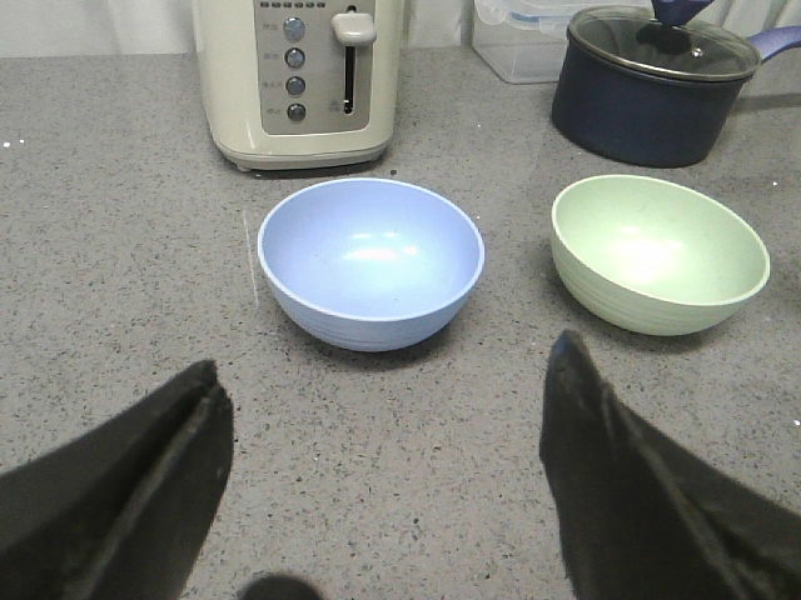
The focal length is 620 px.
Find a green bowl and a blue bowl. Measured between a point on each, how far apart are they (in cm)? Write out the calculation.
Green bowl: at (657, 259), depth ≈ 44.4 cm
Blue bowl: at (373, 261), depth ≈ 41.4 cm
Gap in the image plane ≈ 20.2 cm
Depth gap = 44.4 - 41.4 = 3.0 cm
Total distance = √(gap in the image plane² + depth gap²) = √(20.2² + 3.0²) = 20.4 cm
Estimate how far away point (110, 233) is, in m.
0.434
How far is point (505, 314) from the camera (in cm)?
40.5
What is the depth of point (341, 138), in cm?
48.3
